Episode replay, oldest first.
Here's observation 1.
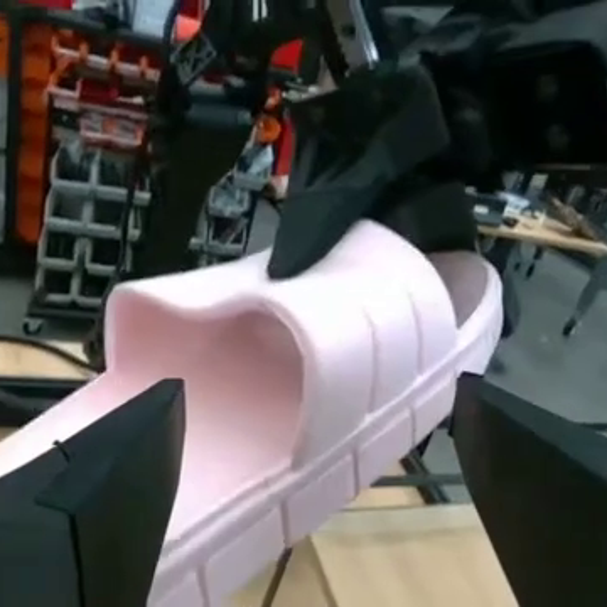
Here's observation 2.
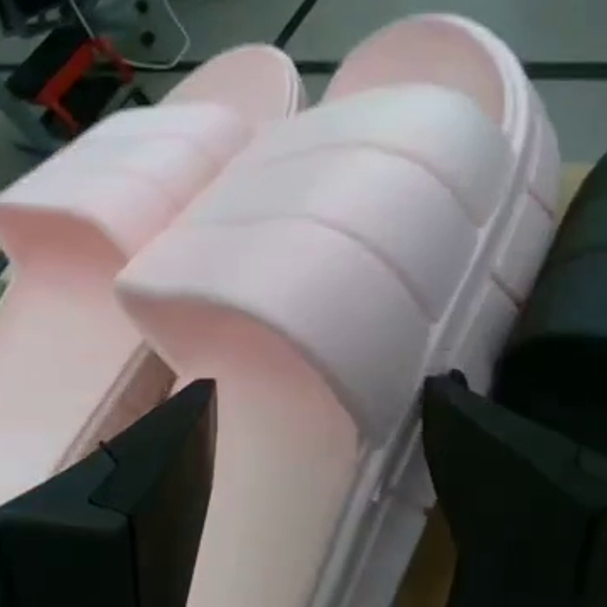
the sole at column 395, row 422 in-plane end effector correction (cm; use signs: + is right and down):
+1.8, +1.0
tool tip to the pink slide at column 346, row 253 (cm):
3.2
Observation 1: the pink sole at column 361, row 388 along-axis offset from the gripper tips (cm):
3.6
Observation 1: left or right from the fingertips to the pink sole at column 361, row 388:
right
